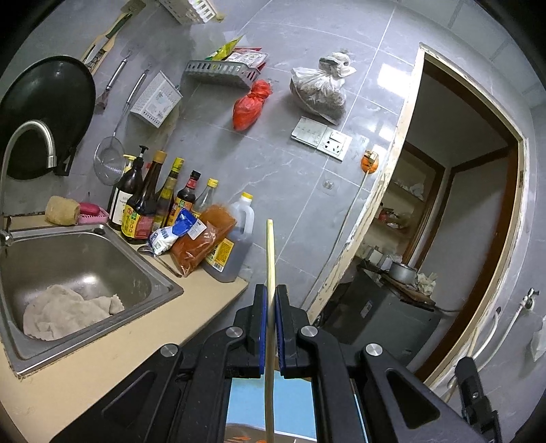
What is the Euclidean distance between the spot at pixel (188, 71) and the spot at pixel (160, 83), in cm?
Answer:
I get 16.8 cm.
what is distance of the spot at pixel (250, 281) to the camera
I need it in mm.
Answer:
The depth is 664 mm.
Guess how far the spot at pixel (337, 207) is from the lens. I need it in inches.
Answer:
About 23.1 in from the camera.
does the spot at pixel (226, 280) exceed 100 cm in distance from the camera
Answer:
no
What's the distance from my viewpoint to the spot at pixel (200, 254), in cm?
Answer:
53.1 cm from the camera.
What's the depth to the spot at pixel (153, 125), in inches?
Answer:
Close to 21.0 in.
